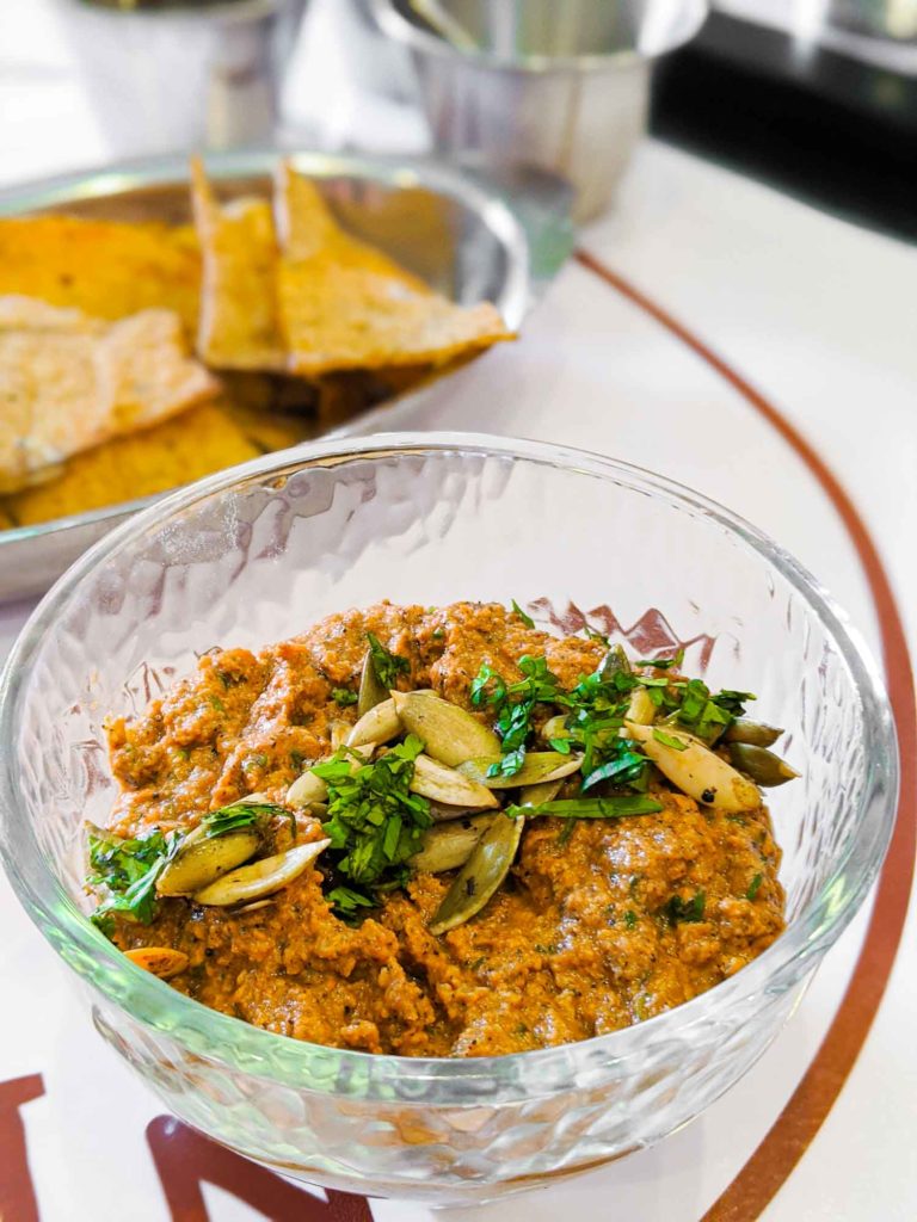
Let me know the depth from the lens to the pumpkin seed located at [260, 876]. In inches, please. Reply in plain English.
Judging by eye, the pumpkin seed located at [260, 876] is 9.2 inches from the camera.

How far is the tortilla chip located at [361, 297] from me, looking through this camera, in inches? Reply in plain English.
From the viewpoint of this photo, the tortilla chip located at [361, 297] is 15.6 inches away.

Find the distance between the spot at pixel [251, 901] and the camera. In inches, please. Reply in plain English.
In camera coordinates, the spot at pixel [251, 901] has a depth of 9.2 inches.

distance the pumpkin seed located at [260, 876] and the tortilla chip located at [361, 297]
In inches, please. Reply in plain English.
Taking depth into account, the pumpkin seed located at [260, 876] and the tortilla chip located at [361, 297] are 7.4 inches apart.

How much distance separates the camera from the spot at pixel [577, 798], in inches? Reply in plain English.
The distance between the lens and the spot at pixel [577, 798] is 9.8 inches.

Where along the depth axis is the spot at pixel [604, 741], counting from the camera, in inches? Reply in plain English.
The spot at pixel [604, 741] lies at roughly 9.9 inches from the camera.

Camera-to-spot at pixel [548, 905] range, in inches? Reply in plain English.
The spot at pixel [548, 905] has a depth from the camera of 9.6 inches.

